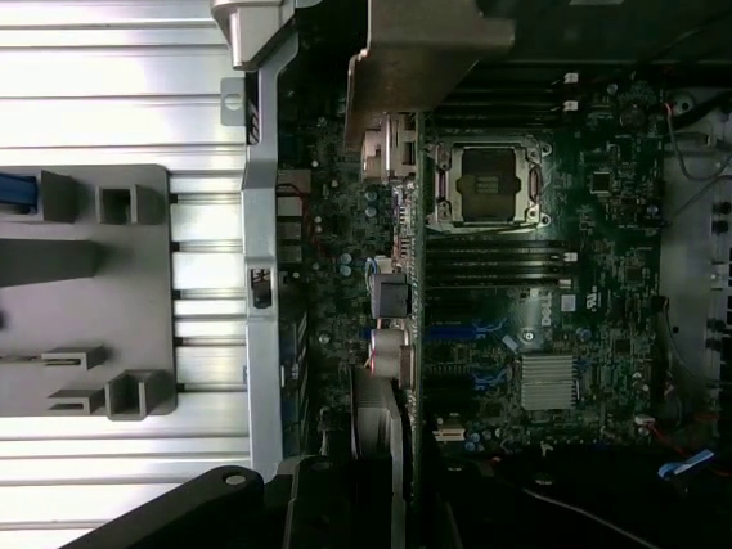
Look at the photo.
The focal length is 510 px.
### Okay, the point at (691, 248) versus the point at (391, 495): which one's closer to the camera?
the point at (391, 495)

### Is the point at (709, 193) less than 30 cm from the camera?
no

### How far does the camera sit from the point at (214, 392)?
approximately 42.4 cm

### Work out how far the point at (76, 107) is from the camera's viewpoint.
approximately 40.4 cm

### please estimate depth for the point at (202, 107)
approximately 40.7 cm

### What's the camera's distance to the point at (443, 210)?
approximately 40.2 cm

